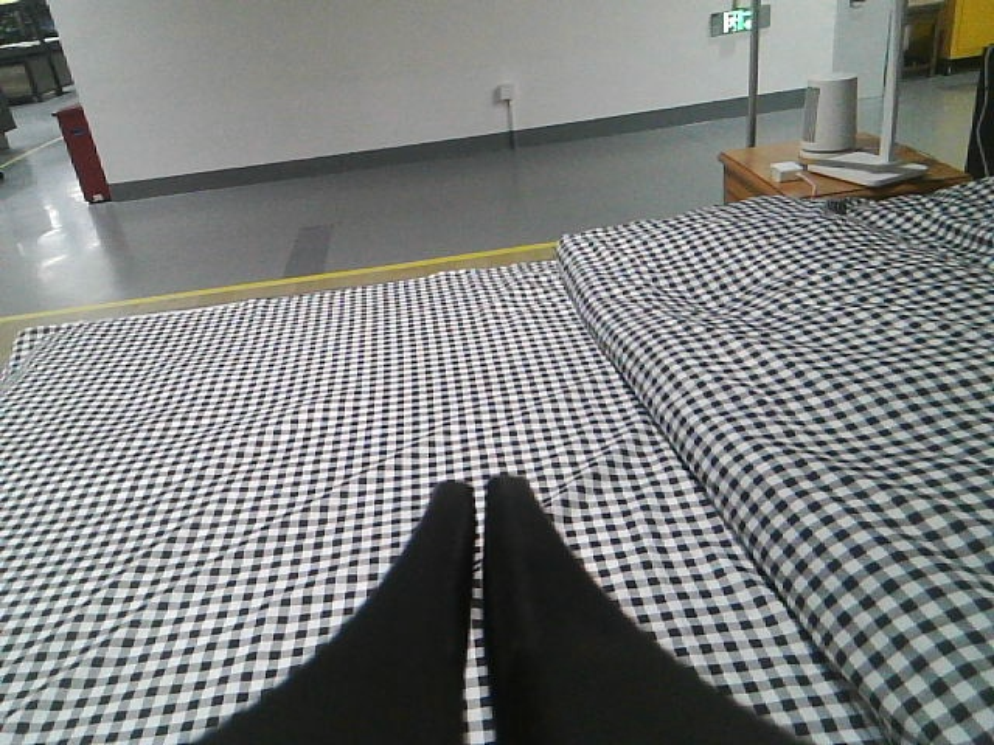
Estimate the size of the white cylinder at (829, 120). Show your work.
Real span ≈ 18.1 cm
Opposite edges: (829, 75), (829, 152)
Apparent span = 152 − 75 = 77 px
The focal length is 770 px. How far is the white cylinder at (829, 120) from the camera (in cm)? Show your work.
Distance from the camera = focal length × real span ÷ apparent span = 770 × 18.1 ÷ 77 = 181.0 cm
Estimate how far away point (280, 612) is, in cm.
73.3
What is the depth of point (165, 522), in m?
0.886
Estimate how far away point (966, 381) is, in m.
0.788
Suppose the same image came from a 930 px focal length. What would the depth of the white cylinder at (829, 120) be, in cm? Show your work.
Distance from the camera = focal length × real span ÷ apparent span = 930 × 18.1 ÷ 77 = 218.6 cm
